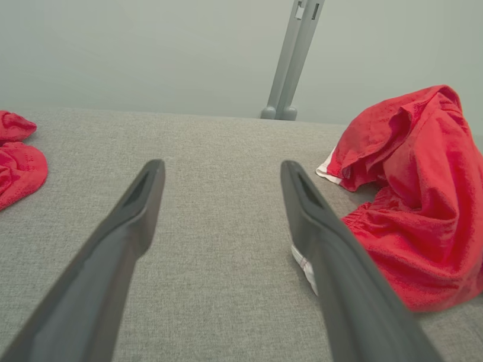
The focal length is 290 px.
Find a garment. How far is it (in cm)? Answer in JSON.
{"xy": [427, 204], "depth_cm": 20.4}
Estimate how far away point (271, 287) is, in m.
0.21
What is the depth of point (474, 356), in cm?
19.1
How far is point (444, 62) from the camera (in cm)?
72.7
